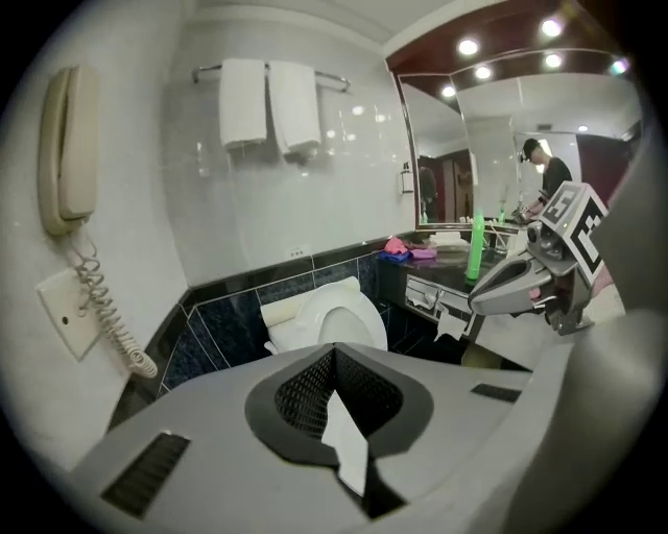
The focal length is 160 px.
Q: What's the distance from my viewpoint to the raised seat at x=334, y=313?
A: 458 millimetres.
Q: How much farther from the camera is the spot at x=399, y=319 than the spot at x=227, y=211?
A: 635 millimetres.
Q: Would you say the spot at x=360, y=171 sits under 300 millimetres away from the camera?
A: No.
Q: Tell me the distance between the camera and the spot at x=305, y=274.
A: 624 millimetres.
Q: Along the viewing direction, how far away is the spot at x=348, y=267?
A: 722 millimetres.
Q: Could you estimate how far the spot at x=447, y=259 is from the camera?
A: 654 millimetres.
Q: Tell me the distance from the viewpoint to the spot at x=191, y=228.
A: 390 millimetres.
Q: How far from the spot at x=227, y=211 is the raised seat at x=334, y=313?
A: 466 millimetres.
